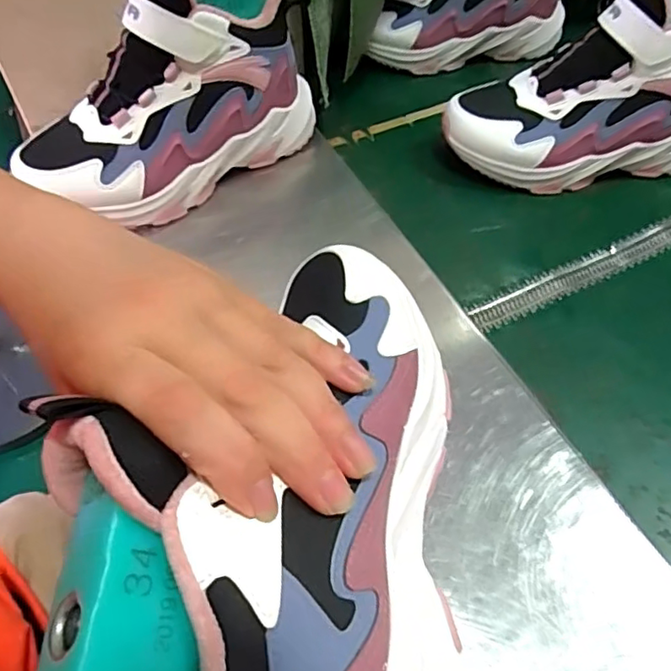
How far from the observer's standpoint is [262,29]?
1.348ft

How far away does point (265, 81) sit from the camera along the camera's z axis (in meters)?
0.43

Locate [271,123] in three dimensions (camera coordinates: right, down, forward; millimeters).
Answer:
(-50, -166, 450)

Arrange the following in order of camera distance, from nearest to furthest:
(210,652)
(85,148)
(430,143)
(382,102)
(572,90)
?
1. (210,652)
2. (85,148)
3. (572,90)
4. (430,143)
5. (382,102)

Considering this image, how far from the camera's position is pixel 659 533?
334 millimetres

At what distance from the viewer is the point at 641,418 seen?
372 mm

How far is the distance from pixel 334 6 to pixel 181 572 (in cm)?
46.8

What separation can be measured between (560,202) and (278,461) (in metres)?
0.41

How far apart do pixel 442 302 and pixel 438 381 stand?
0.13m

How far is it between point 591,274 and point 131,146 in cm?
35.1

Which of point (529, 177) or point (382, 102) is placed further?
point (382, 102)

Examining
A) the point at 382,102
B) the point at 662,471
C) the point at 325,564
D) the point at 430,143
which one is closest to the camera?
the point at 325,564

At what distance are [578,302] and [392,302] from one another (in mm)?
225

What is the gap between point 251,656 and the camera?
16.3 centimetres

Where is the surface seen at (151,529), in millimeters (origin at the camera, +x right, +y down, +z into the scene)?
(-52, 55, 165)

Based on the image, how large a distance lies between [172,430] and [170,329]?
39 millimetres

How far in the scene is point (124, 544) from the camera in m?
0.16

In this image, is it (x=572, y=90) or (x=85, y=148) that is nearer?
(x=85, y=148)

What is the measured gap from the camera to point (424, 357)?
25.9 centimetres

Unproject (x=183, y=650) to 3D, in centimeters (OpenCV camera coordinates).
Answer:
(-4.3, 8.8, 16.3)

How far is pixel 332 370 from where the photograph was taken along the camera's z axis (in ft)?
0.72

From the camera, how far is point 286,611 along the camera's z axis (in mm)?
171
